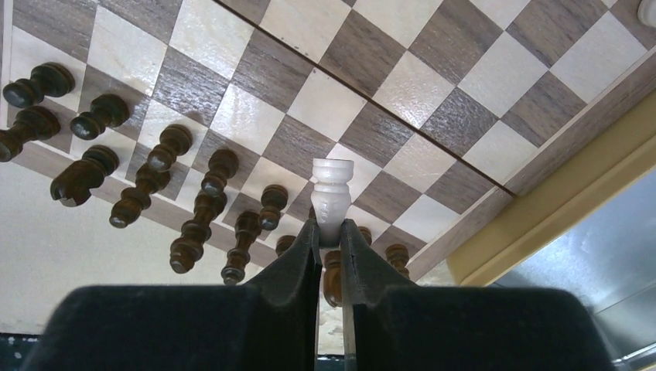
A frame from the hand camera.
Query: The pawn at (x=51, y=81) within 260 mm of the fingers' ends?
Result: Yes.
Query: Tell me the gap between the fingertips and the chessboard at (x=425, y=89). No need to be exact.
Result: Approximately 80 mm.
